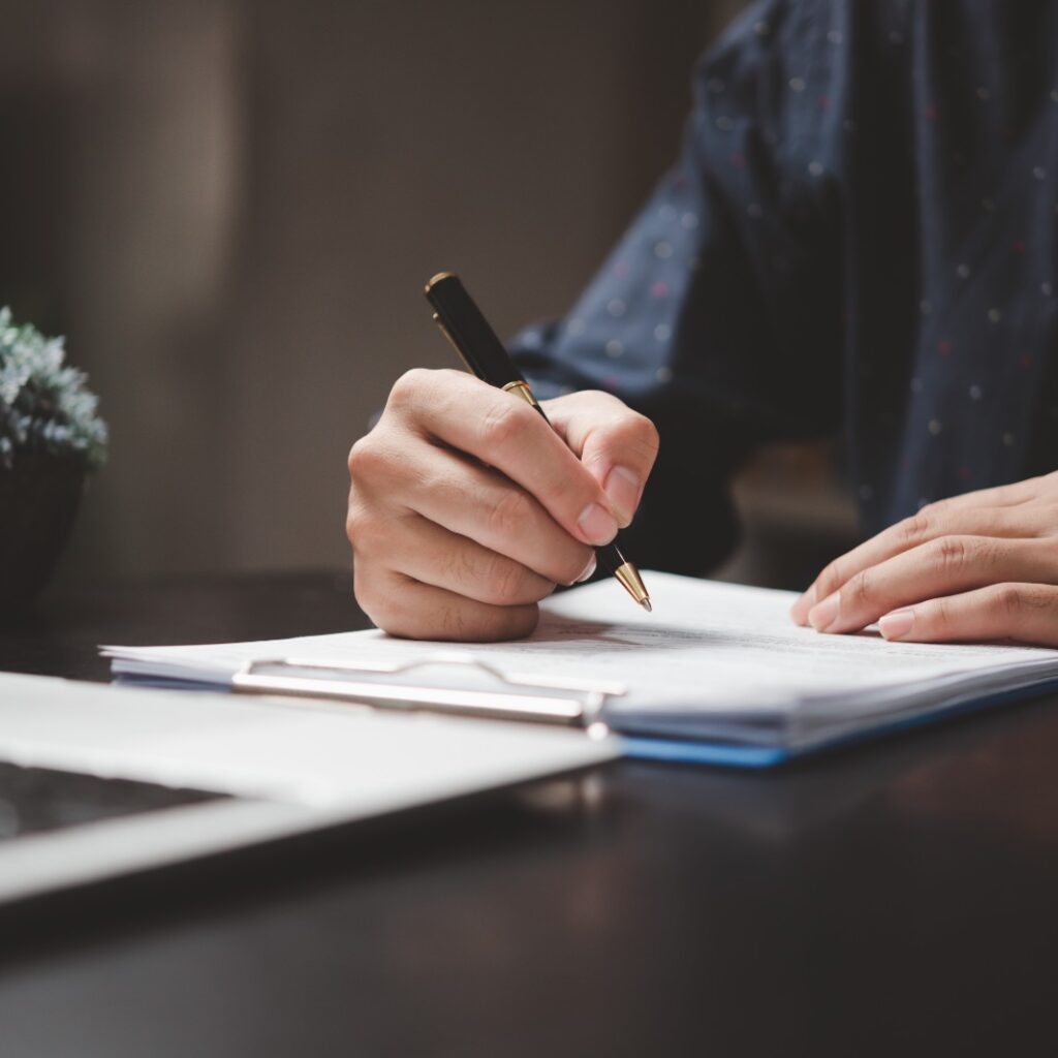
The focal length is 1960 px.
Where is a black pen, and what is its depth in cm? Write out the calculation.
Position in the image: (509, 380)
Edge pixels: (436, 275), (649, 612)
Size in pixels = sqrt((649 - 436)^2 + (612 - 275)^2) = 399 px
Physical size: about 12.5 cm
Distance = focal length * physical size / size in pixels = 1960 * 12.5 / 399 = 61.4 cm
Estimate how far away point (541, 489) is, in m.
0.552
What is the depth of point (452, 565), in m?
0.564
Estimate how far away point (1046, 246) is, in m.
0.778
